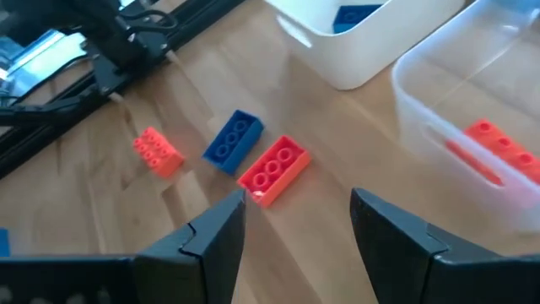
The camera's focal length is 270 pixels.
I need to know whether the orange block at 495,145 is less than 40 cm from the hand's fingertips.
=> yes
